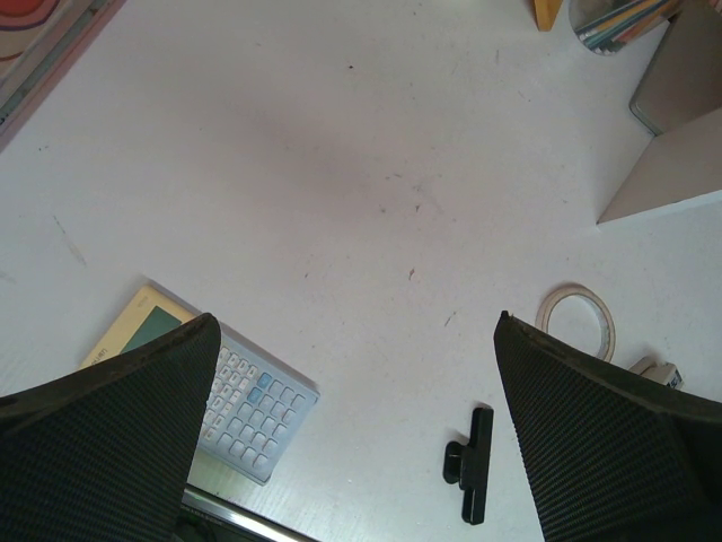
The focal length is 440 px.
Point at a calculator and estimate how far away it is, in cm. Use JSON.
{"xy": [260, 403], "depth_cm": 34.6}
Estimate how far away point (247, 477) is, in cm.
34.0
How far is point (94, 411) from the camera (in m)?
0.078
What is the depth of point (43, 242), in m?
0.326
